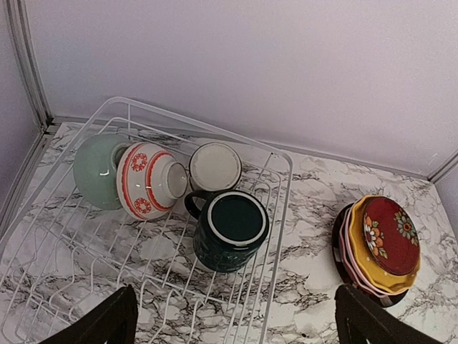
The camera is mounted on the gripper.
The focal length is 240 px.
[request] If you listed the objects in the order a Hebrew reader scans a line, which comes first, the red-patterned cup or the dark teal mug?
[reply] The dark teal mug.
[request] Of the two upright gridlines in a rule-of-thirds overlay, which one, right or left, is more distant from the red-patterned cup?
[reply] Right.
